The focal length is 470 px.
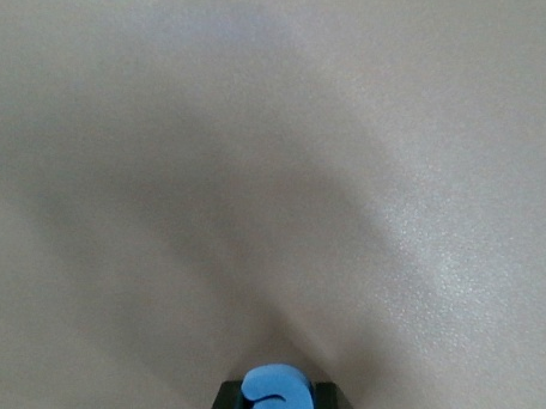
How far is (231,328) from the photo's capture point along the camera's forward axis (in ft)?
0.50

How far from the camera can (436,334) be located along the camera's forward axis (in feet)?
0.48

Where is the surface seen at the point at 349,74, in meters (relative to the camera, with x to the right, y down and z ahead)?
(0.024, -0.041, 0.147)

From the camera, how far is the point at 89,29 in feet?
0.51

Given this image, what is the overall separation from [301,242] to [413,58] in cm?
6.8

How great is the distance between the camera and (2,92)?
157 millimetres

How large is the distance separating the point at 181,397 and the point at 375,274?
0.253 ft

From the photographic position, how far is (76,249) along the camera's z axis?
0.16 meters

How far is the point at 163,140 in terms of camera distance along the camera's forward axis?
0.15 m

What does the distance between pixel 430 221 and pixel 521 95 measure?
49 millimetres

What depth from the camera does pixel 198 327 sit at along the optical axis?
0.15m

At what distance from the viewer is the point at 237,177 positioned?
0.495ft

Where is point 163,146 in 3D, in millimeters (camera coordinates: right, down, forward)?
(-35, -18, 153)

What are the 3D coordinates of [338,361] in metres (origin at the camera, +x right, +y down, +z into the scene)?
(0.022, 0.052, 0.149)

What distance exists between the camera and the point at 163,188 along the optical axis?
0.15 metres

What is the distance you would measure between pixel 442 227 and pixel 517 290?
0.03 m

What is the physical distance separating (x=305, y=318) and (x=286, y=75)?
0.08 meters

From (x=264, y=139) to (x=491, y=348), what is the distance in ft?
0.33
